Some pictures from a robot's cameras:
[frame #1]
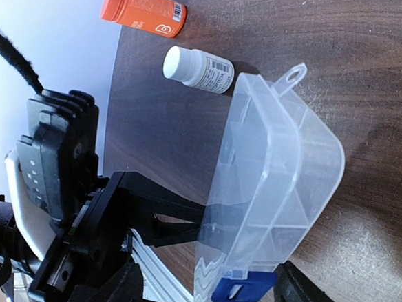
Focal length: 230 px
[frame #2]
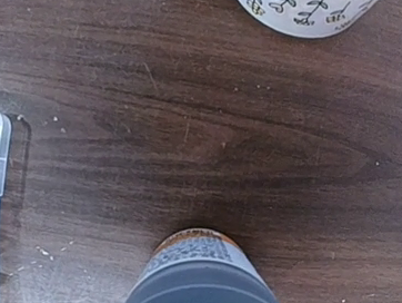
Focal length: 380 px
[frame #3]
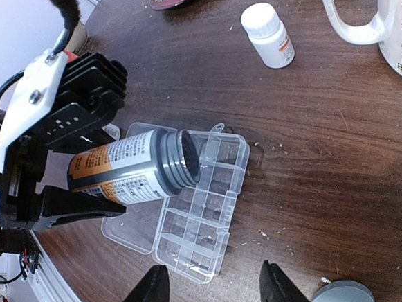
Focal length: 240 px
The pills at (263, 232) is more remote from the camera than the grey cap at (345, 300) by 6.4 centimetres.
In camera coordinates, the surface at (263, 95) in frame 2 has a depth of 19.8 centimetres.
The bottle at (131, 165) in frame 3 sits 15.5 centimetres from the camera.
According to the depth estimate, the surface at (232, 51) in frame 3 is 24.0 centimetres from the camera.
